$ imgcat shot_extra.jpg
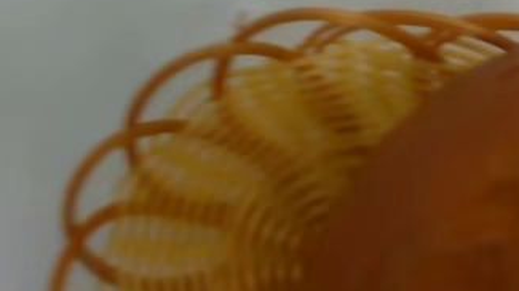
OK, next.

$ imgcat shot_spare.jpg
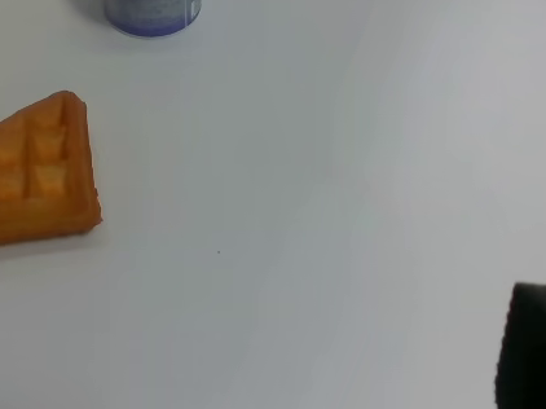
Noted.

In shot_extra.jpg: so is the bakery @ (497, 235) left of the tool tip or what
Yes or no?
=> no
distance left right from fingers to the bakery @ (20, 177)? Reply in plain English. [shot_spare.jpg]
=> The side offset from the fingertips to the bakery @ (20, 177) works out to 10 cm to the left.
